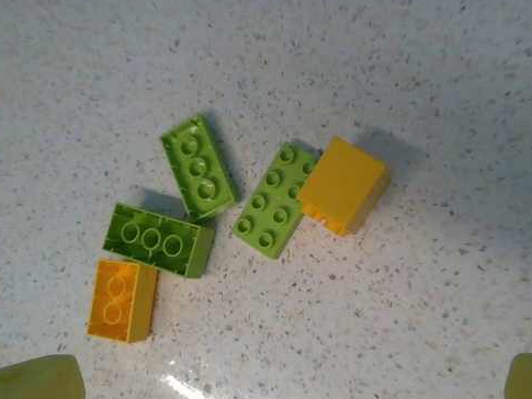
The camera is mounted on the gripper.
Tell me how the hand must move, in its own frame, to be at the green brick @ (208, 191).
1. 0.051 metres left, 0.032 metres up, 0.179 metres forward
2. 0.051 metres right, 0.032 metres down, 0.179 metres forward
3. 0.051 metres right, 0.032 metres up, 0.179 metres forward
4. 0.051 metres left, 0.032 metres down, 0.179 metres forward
4

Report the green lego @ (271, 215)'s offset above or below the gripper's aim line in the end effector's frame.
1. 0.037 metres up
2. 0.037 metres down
2

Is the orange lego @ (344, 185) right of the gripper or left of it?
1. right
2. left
1

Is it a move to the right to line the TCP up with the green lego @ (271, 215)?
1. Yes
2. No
2

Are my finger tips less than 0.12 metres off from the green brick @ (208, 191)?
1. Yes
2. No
2

